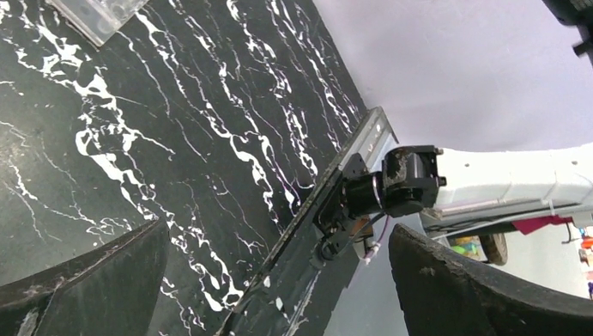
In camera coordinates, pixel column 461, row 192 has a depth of 49.3 cm.
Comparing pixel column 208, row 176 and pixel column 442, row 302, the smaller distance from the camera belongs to pixel column 442, row 302.
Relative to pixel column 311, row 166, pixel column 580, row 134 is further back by 16.7 cm.
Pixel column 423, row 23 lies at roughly 67.5 cm from the camera.
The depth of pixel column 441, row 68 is 70.8 cm.
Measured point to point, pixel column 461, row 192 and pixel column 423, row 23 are 34.1 cm apart.
